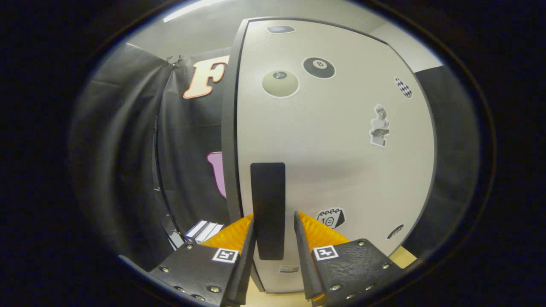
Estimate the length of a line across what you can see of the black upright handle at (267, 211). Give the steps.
Actual size ≈ 3.3 cm
Opposite edges: (253, 211), (285, 211)
Size in pixels = 285 - 253 = 32 px
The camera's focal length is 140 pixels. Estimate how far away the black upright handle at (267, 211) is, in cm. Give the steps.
Distance from the camera = focal length × actual size / size in pixels = 140 × 3.3 / 32 = 14.4 cm
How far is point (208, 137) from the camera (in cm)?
65.7
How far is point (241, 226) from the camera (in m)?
0.11
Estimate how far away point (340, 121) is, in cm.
14.7
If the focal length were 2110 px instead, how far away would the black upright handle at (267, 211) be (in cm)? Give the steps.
Distance from the camera = focal length × actual size / size in pixels = 2110 × 3.3 / 32 = 217.6 cm
